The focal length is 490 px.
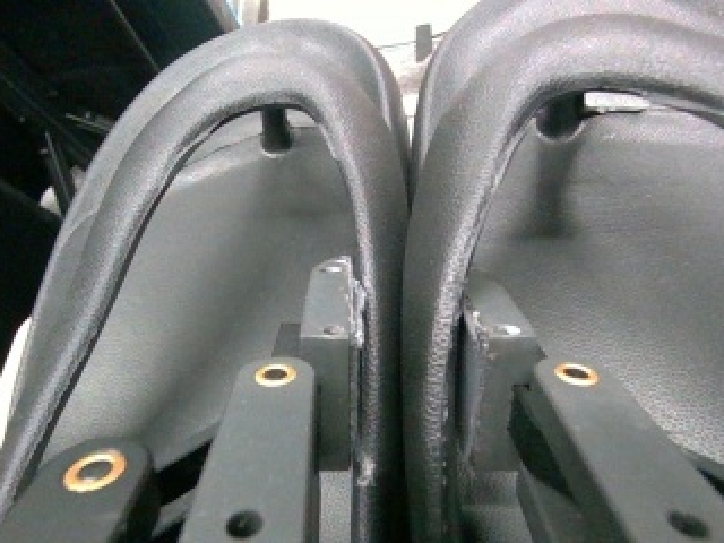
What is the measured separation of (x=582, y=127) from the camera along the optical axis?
154 mm

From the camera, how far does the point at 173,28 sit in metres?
1.092

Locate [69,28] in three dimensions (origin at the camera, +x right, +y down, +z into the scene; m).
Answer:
(-0.658, -0.547, 1.087)

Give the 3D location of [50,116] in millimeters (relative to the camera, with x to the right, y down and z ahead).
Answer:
(-807, -402, 1257)

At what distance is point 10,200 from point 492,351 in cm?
144.7

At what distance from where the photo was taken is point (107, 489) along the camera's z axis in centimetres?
5.4

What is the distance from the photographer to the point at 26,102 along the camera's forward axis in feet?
3.955

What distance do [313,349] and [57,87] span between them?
148.8cm

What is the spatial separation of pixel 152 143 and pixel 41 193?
1.503 metres

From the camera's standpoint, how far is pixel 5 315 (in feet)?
3.881

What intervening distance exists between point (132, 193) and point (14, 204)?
1.387 m

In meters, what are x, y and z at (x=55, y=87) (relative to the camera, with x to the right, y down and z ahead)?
(-0.790, -0.476, 1.248)

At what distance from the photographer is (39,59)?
117.1 centimetres

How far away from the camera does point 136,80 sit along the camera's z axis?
1213 mm

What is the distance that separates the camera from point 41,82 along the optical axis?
4.011 feet

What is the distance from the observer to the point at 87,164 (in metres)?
1.388
